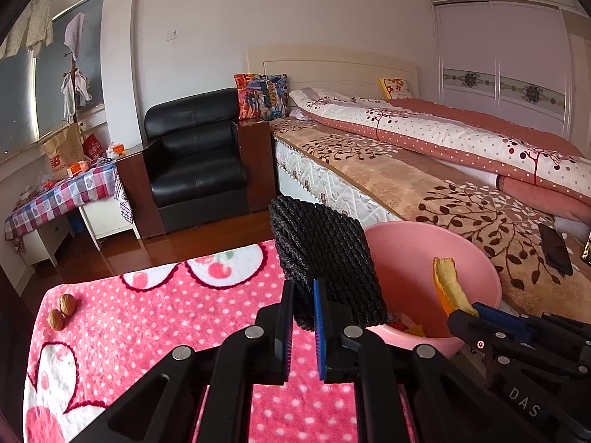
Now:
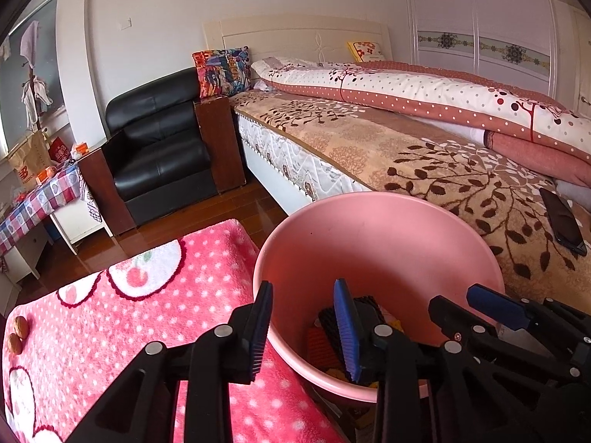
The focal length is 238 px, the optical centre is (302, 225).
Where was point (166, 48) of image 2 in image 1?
[209, 65]
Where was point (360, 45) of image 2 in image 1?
[390, 81]
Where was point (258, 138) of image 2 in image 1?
[296, 166]
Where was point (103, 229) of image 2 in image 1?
[131, 230]
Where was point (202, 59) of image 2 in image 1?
[243, 81]
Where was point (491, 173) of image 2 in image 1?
[499, 211]
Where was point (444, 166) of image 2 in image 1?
[463, 204]
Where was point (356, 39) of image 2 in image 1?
[386, 76]
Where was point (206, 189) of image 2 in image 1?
[239, 207]
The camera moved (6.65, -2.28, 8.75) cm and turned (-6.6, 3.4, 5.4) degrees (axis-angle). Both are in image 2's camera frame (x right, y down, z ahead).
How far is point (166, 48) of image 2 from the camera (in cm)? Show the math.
Match in image 1: (209, 65)
Lens distortion: too large to triangulate
Depth ≈ 114.2 cm
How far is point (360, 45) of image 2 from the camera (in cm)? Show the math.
Match in image 1: (390, 81)
Lens distortion: too large to triangulate
Depth ≈ 161.4 cm
